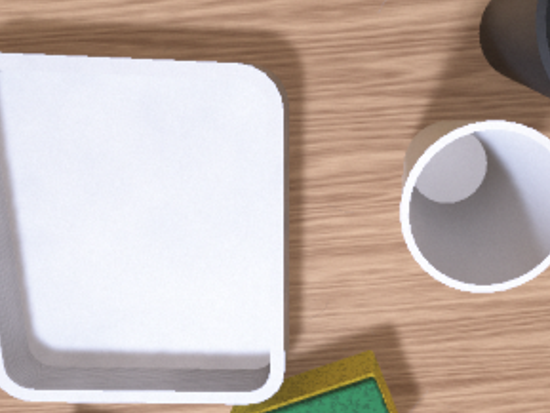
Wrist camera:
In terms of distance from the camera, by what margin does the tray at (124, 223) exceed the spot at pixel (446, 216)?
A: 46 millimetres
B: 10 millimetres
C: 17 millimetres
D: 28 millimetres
A
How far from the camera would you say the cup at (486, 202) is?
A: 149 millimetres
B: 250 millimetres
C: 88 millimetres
B
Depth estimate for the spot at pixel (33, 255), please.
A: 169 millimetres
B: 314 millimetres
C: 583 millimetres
B
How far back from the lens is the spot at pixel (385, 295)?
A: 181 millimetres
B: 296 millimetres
B
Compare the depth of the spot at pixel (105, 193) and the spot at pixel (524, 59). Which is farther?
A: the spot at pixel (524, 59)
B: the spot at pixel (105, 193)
B
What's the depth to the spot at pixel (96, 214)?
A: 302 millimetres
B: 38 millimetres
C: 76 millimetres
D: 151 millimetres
A
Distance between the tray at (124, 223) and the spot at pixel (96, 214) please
15 millimetres
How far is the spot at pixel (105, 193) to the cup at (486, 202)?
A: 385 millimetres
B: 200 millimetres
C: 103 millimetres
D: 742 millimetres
B
